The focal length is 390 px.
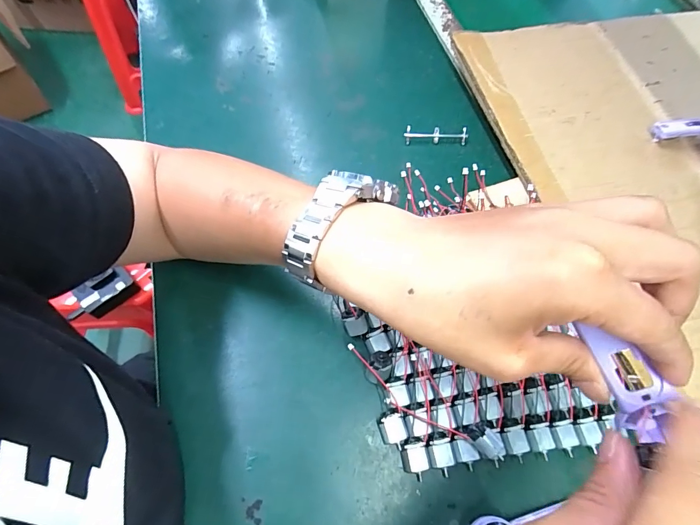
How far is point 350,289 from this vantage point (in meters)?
0.188

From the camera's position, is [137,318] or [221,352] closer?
[221,352]

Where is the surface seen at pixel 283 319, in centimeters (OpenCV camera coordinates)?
(-6.1, 5.2, 35.2)

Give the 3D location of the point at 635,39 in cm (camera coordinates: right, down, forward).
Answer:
(36.8, -28.8, 49.7)

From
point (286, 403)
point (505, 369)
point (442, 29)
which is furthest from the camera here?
point (442, 29)

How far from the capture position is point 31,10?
5.002 ft

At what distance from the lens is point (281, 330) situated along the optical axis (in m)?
0.348

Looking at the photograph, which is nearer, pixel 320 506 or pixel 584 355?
pixel 584 355

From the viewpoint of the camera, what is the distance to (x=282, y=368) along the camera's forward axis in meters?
0.336

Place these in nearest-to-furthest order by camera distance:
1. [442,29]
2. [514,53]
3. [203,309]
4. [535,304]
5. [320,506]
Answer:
1. [535,304]
2. [320,506]
3. [203,309]
4. [514,53]
5. [442,29]

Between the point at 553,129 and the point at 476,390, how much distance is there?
0.308 m

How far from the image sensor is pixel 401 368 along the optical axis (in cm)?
32.0

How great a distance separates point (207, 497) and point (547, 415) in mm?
270

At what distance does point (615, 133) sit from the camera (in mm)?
439

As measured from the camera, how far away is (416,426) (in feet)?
0.990

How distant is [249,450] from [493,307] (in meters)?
0.242

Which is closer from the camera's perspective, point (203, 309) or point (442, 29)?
point (203, 309)

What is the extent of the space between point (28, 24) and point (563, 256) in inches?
87.05

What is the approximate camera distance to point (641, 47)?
489 mm

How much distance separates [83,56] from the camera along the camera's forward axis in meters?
1.623

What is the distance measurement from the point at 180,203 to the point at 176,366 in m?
0.146

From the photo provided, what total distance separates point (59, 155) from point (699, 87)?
654 mm

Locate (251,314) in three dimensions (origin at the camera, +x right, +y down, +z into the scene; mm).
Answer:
(-90, 48, 353)
